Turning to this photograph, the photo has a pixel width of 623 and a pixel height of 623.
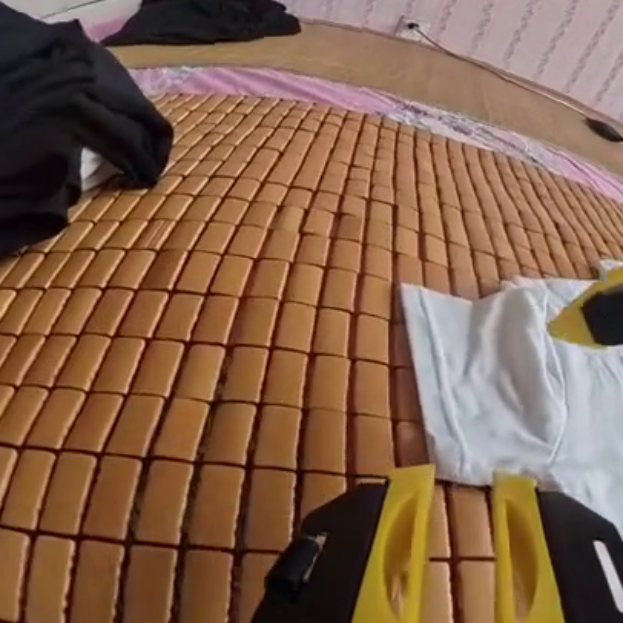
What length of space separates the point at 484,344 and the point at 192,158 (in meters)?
0.364

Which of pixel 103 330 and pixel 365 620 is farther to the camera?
pixel 103 330

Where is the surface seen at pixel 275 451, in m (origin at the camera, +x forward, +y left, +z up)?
(0.224, 0.021, -0.071)

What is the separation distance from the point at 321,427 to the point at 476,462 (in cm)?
9.1

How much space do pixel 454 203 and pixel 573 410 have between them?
28.2cm

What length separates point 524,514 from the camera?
3.23 inches

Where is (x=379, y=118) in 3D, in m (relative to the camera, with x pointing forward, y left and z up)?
(0.652, -0.082, 0.295)

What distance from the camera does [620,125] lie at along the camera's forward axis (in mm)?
1385

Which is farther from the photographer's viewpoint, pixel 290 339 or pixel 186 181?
pixel 186 181

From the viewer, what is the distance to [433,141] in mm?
621

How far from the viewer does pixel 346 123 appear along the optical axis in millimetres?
610

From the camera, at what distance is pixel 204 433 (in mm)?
230

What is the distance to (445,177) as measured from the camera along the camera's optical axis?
526 mm

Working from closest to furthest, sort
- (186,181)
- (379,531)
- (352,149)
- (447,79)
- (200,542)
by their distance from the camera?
(379,531), (200,542), (186,181), (352,149), (447,79)

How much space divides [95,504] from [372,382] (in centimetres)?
16.9

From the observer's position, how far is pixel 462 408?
0.251 metres

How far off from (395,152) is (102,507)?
0.512 meters

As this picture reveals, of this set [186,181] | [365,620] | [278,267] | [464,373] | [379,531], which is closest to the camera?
[365,620]

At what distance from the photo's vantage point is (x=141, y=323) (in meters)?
0.288

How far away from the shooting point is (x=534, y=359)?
29.0cm

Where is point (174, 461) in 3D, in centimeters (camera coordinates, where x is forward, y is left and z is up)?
(21.6, 7.4, -7.0)

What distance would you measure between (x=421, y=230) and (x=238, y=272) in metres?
0.179
